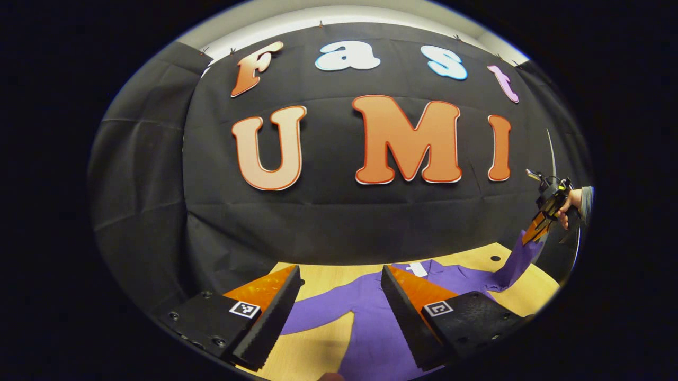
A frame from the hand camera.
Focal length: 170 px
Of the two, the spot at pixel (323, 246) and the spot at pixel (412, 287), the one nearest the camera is the spot at pixel (412, 287).
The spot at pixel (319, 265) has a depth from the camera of 71 centimetres.
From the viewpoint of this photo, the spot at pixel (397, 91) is 46 centimetres away.
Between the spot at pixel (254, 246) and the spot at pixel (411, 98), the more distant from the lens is the spot at pixel (254, 246).
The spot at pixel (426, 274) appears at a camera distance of 55 centimetres.
